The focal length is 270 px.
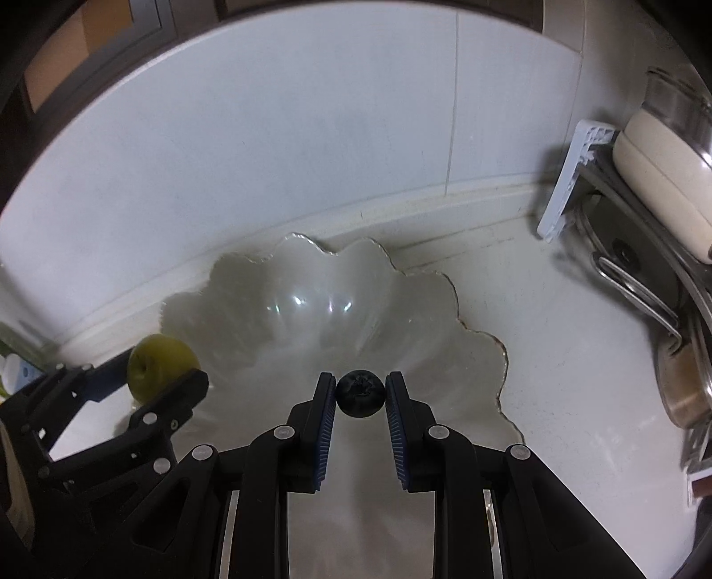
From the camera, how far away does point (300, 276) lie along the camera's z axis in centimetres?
22.0

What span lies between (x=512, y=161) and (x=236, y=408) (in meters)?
0.376

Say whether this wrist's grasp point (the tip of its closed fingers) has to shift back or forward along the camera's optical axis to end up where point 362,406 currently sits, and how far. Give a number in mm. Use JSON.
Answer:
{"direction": "back", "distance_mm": 18}

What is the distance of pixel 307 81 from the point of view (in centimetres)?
14.0

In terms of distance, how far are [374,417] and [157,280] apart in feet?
0.823

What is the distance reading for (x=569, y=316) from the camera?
0.229m

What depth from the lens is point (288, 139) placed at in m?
0.174

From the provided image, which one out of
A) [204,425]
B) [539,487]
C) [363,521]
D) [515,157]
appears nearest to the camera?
[539,487]

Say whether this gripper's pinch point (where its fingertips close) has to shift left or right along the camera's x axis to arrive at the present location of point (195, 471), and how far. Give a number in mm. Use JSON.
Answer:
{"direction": "left", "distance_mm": 46}

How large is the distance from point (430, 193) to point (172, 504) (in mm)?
298

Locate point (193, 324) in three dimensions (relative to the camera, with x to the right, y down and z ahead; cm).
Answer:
(-14.1, 1.6, 20.3)

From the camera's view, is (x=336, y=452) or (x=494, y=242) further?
(x=494, y=242)

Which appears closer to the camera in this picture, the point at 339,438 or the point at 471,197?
the point at 339,438

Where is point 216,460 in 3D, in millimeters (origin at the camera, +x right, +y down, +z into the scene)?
(-41, 44, 62)

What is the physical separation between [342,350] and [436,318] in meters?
0.082

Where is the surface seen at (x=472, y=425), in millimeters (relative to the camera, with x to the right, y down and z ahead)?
(70, 74, 149)

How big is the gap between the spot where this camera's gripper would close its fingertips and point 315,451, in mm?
59

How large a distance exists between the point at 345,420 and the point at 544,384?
177mm

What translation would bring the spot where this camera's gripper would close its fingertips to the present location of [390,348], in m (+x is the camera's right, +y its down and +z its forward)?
(0.023, -0.004, 0.080)

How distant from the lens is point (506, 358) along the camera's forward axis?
144 mm

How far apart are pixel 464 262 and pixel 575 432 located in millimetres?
207

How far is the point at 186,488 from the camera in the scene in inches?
2.00

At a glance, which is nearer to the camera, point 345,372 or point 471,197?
point 345,372

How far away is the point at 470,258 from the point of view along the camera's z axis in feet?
0.914

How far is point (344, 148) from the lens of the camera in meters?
0.196

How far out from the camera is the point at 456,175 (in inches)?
9.81

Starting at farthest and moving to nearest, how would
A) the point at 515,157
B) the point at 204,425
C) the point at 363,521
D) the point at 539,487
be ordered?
the point at 515,157 → the point at 204,425 → the point at 363,521 → the point at 539,487
